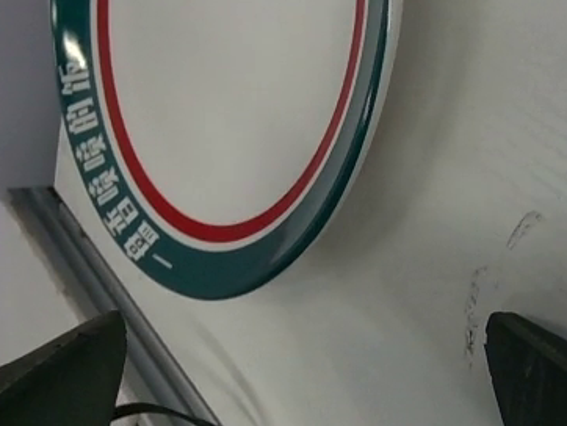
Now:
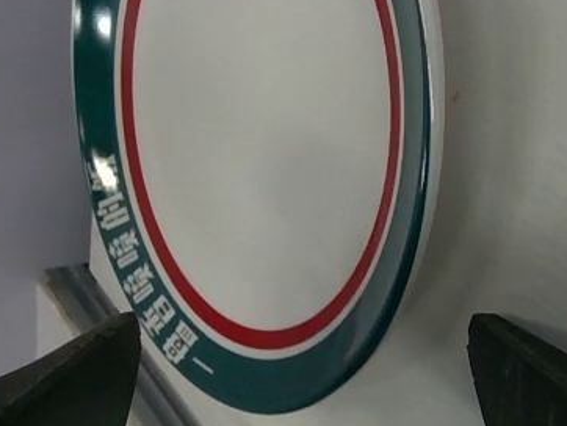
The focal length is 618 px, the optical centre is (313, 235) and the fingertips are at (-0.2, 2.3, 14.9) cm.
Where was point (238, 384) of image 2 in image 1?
[193, 275]
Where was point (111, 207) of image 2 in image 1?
[81, 112]
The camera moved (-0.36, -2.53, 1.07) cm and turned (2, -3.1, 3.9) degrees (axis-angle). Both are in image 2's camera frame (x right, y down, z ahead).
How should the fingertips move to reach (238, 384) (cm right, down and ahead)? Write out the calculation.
In image 1: (193, 275)
Lens distortion: small
Without the rotation = (193, 275) rotated by (-2, 3.1, -3.9) degrees = (231, 303)
Parallax in y = 303 - 384 = -81 px
Pixels from centre = 303 - 235 = 68 px
Depth = (focal length * move down - pixels from centre * move ahead) / parallax = (618 * (-2.53) - 68 * 1.07) / (-81) = (-1563.54 - 72.76) / (-81) = -1636.3 / (-81) = 20.2 cm
Right of the camera = (x - centre x) * depth / focal length = (238 - 313) * 20.2 / 618 = -2.5 cm
Down from the camera = (y - centre y) * depth / focal length = (384 - 235) * 20.2 / 618 = 4.9 cm
Offset = (right, down, depth) - fingertips = (-2.5, 4.9, 20.2) - (-0.2, 2.3, 14.9) = (-2.3, 2.6, 5.3) cm
Between the fingers? no
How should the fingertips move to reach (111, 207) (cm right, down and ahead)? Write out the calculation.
In image 1: (81, 112)
Lens distortion: small
Without the rotation = (81, 112) rotated by (-2, 3.1, -3.9) degrees = (113, 151)
Parallax in y = 151 - 207 = -56 px
Pixels from centre = 151 - 235 = -84 px
Depth = (focal length * move down - pixels from centre * move ahead) / parallax = (618 * (-2.53) - (-84) * 1.07) / (-56) = (-1563.54 - (-89.88)) / (-56) = -1473.66 / (-56) = 26.3 cm
Right of the camera = (x - centre x) * depth / focal length = (111 - 313) * 26.3 / 618 = -8.6 cm
Down from the camera = (y - centre y) * depth / focal length = (207 - 235) * 26.3 / 618 = -1.2 cm
Offset = (right, down, depth) - fingertips = (-8.6, -1.2, 26.3) - (-0.2, 2.3, 14.9) = (-8.4, -3.5, 11.4) cm
Between the fingers? no
